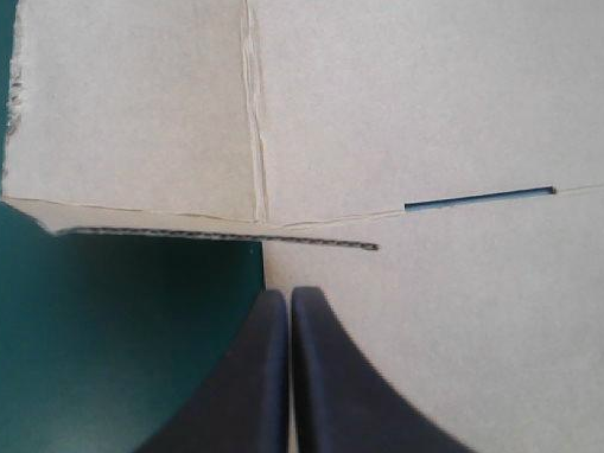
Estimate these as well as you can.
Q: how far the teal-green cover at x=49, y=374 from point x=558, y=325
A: Estimated: 19.7 centimetres.
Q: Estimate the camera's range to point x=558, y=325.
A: Somewhere near 23.1 centimetres.
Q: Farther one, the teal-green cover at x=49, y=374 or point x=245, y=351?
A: The teal-green cover at x=49, y=374 is the farther one.
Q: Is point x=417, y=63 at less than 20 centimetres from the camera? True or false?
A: false
